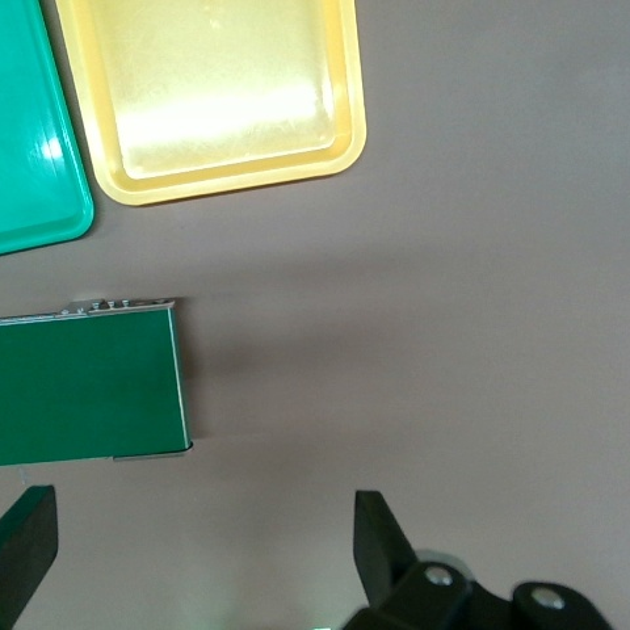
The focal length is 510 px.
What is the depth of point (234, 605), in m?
0.656
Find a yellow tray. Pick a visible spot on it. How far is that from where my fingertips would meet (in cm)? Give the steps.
Where the fingertips would meet: at (211, 502), depth ~ 16.4 cm
Yellow tray: at (208, 97), depth ~ 49.8 cm
Forward = object depth - fingertip depth = 49.8 - 16.4 = 33.4 cm
Right of the fingertips ~ -2.5 cm
Down from the fingertips ~ -27.6 cm
Straight-line distance = sqrt(forward**2 + right**2 + down**2) = sqrt(33.4**2 + (-2.5)**2 + (-27.6)**2) = 43.4 cm
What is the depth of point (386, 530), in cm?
12.3
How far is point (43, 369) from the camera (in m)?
0.494
